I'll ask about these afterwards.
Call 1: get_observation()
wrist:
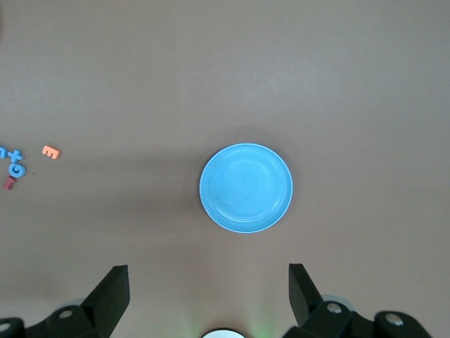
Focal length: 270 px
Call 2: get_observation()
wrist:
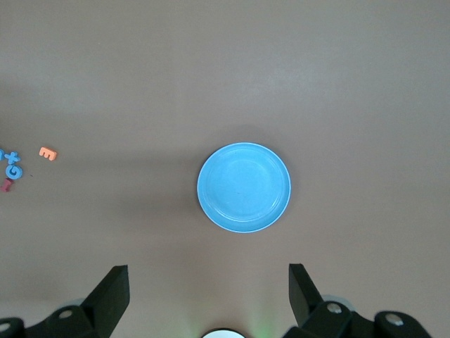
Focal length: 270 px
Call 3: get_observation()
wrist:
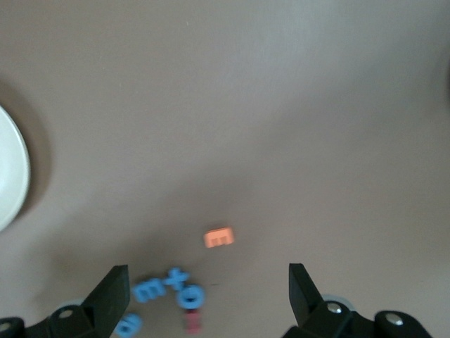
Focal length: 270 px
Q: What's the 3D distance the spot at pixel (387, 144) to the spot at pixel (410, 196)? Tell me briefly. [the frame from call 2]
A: About 12.9 centimeters.
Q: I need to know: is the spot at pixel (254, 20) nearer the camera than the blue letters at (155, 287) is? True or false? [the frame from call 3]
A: true
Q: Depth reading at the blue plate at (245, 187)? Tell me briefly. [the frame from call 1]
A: 59.5 centimeters or so.
